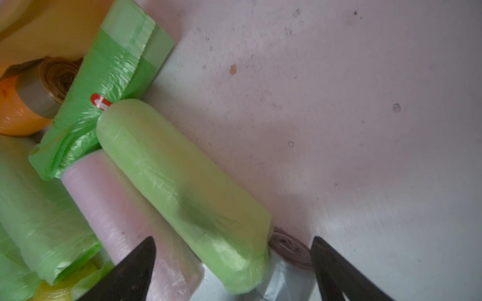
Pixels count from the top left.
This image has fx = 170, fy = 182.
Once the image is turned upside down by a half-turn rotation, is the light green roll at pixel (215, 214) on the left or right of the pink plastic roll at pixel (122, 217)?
Left
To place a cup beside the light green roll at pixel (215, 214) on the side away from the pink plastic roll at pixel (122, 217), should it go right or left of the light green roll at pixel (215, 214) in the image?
Right
